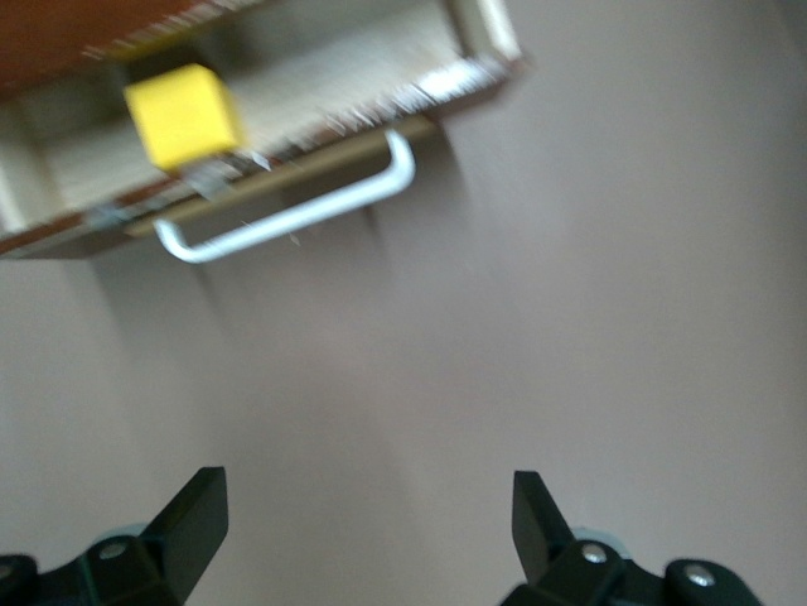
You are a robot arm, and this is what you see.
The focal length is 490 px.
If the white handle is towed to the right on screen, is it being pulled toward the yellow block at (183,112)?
no

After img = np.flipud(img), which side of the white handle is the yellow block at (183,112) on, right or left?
left

